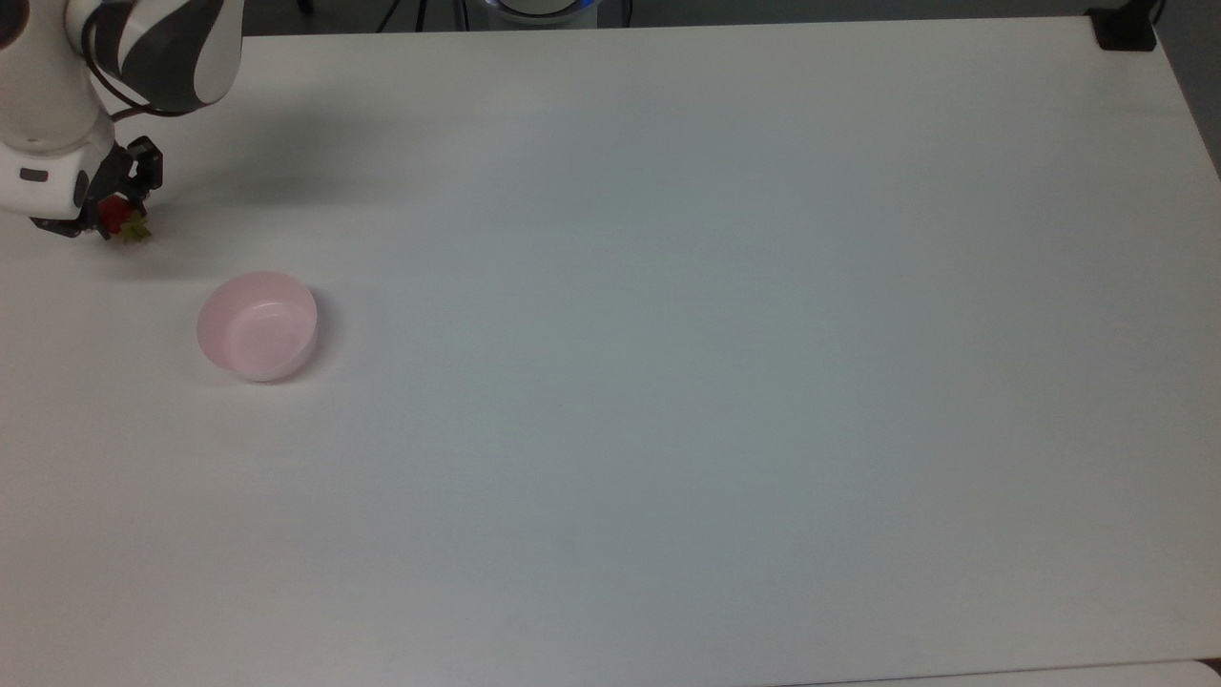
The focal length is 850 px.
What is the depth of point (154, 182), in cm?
90.8
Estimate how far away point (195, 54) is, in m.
0.685
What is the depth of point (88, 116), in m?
0.726
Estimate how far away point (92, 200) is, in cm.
84.6
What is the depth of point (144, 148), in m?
0.872
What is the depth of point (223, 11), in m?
0.695
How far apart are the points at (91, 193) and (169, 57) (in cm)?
21.4
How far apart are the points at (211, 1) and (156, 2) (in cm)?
4.1
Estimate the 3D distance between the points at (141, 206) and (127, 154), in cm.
8.4
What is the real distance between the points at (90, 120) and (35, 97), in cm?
7.1
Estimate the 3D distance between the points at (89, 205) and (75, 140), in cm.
13.8
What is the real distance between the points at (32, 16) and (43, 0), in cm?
2.7
